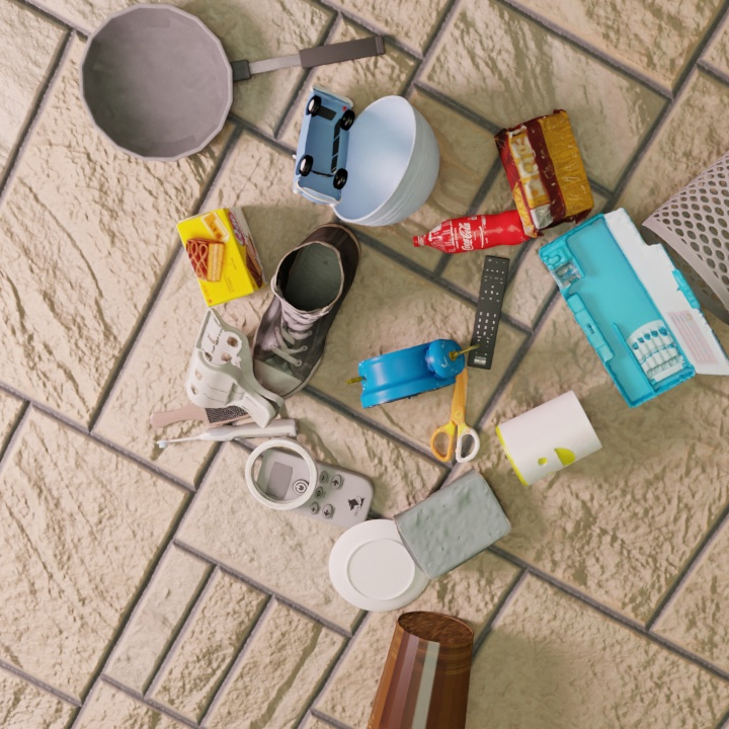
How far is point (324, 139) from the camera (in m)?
1.036
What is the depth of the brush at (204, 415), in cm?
119.2
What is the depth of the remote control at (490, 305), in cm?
114.6
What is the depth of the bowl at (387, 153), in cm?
106.8
